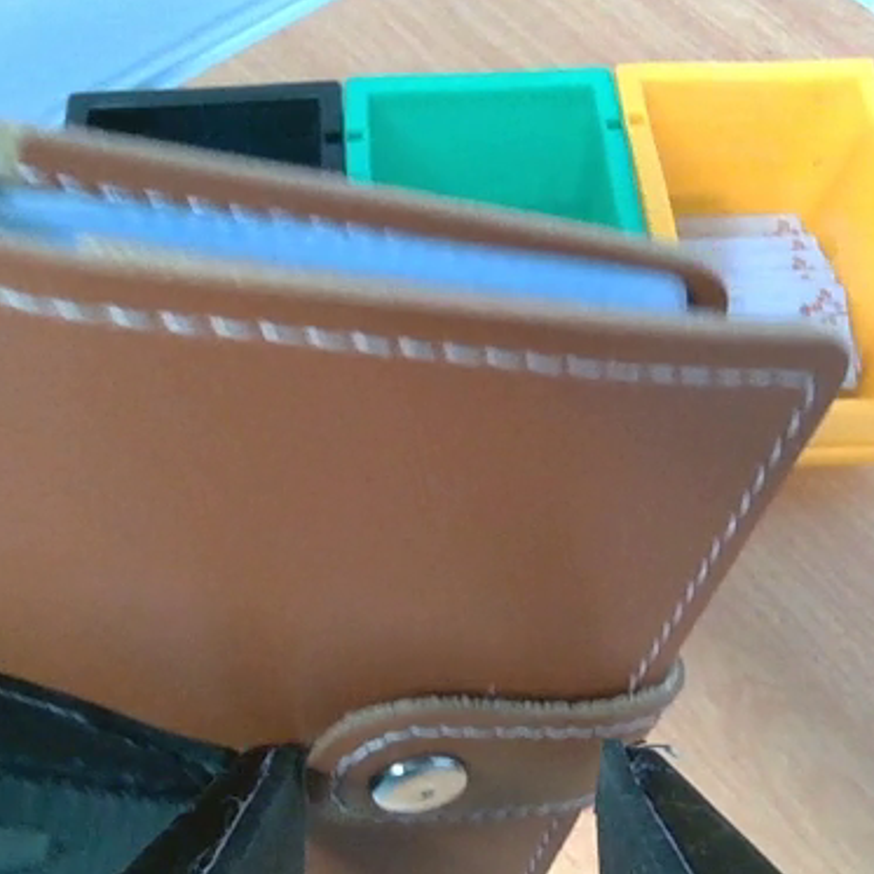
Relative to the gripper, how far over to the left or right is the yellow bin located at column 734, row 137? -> right by 0.132 m
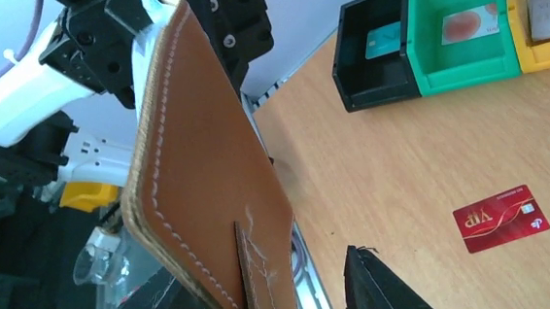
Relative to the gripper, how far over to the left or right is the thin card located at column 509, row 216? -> right by 0.260 m
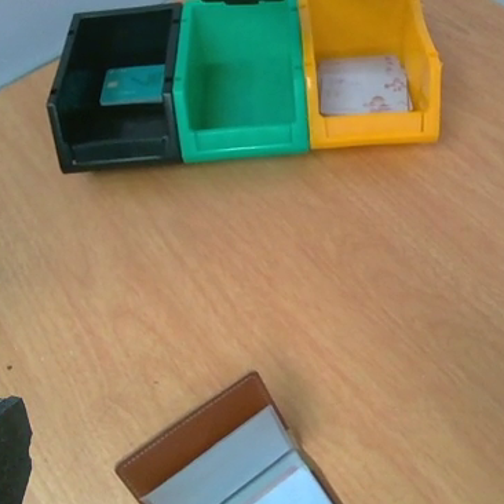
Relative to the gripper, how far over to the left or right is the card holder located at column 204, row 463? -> left by 0.045 m
